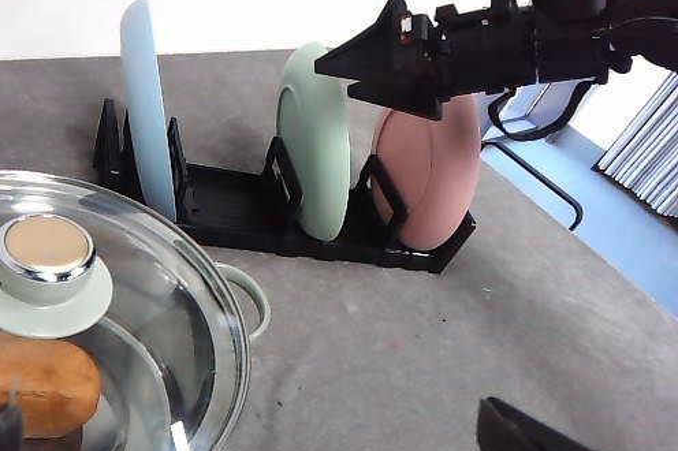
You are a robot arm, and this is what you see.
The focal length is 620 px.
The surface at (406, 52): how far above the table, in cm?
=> Its height is 26.0 cm.
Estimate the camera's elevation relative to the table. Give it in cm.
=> The camera is at 41.1 cm.
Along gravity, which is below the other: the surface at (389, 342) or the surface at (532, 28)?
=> The surface at (389, 342) is lower.
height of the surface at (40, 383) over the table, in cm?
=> Its height is 10.0 cm.
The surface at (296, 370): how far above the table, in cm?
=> It's 0.0 cm up.
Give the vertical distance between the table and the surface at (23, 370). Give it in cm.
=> It's 10.1 cm up.
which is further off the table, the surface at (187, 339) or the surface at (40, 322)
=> It's the surface at (40, 322).
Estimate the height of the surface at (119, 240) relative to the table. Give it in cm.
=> It's 12.0 cm up.
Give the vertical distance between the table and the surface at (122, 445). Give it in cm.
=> Its height is 2.9 cm.
